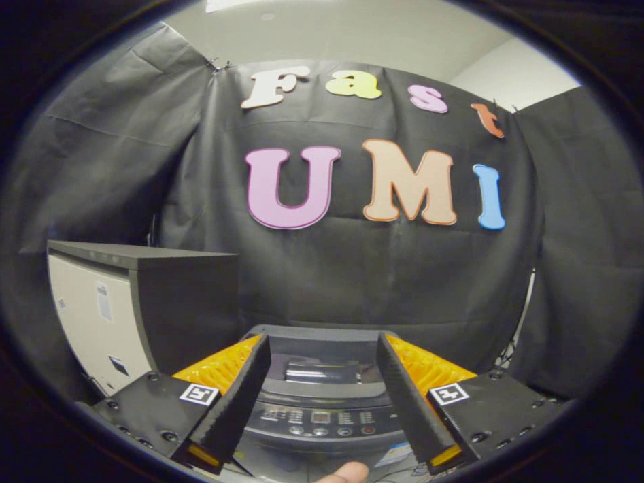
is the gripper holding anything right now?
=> no, its jaws are open and there's nothing held between them.
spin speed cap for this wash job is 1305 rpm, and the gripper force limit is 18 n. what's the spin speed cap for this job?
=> the spin speed cap is 1305 rpm.
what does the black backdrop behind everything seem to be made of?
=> some kind of fabric or cloth
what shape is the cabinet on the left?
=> it's a rectangular box shape.
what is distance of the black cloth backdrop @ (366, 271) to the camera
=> 67.1 cm.
